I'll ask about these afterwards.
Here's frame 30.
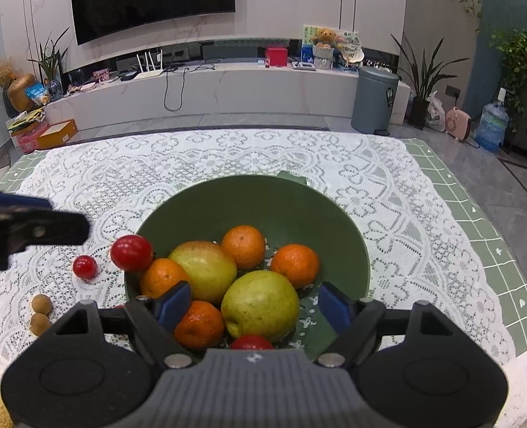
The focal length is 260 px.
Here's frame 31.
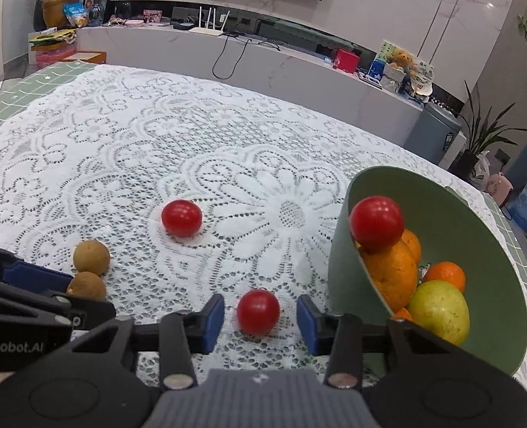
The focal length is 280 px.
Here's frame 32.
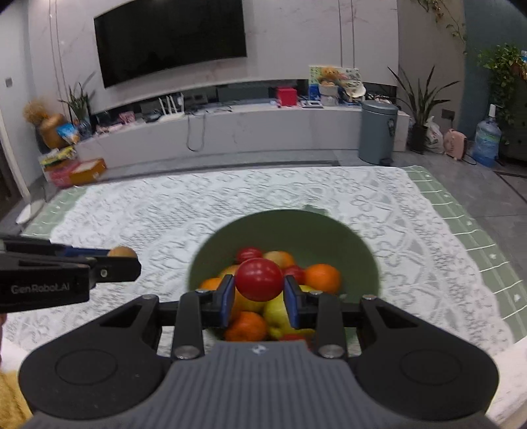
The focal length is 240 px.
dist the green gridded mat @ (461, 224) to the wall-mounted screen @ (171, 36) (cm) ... 199.2
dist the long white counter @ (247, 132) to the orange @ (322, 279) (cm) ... 158.2
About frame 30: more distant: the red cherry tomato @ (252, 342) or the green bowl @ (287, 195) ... green bowl
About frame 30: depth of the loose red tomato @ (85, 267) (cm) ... 25.3
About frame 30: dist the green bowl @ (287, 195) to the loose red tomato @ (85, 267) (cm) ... 25.2
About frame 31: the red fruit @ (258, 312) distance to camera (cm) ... 17.0
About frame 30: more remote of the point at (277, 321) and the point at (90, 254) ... point at (90, 254)
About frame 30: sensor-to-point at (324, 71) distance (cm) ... 147.2
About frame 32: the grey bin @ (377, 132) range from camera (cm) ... 138.8
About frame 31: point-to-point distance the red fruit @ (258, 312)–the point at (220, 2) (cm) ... 197.4
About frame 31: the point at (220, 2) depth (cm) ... 145.4
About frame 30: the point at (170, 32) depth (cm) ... 144.0
